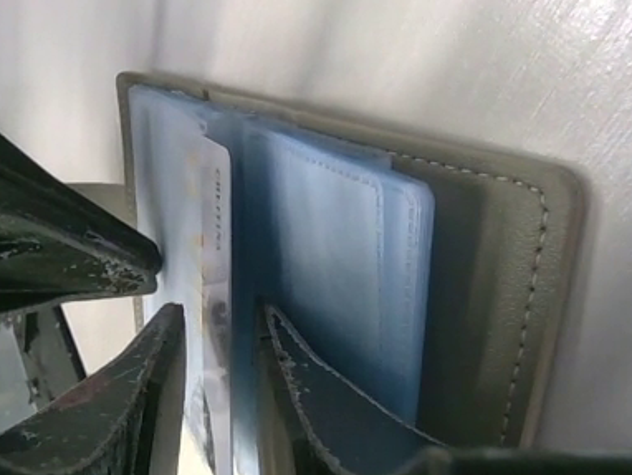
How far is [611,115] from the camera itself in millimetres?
85

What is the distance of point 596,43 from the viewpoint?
0.085 metres

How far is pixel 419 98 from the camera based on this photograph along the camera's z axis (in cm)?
11.0

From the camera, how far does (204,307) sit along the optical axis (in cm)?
15.6

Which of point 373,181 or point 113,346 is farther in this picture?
point 113,346

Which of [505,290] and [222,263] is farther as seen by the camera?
[222,263]

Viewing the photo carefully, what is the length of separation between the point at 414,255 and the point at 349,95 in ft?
0.130

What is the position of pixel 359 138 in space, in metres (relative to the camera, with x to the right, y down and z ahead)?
(0.008, -0.019, 0.123)

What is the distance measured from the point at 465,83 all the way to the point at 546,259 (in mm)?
29

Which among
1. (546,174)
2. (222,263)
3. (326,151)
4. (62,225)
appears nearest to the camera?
(546,174)

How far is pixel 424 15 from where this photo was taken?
0.106m

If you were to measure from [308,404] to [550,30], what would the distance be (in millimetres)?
59

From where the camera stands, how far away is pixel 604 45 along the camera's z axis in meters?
0.084

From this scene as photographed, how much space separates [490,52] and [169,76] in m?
0.115

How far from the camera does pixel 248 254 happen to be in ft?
0.482

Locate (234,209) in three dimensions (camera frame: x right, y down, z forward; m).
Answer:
(-0.019, -0.006, 0.147)

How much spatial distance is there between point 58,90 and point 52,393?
203mm

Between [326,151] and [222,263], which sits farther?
[222,263]

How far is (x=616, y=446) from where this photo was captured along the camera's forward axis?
9.2 centimetres

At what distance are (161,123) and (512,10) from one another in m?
0.108

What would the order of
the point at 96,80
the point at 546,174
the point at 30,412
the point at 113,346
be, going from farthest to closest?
the point at 30,412
the point at 113,346
the point at 96,80
the point at 546,174

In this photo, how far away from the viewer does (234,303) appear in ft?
0.502

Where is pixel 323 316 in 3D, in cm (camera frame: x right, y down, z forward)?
(0.1, 1.5, 12.3)
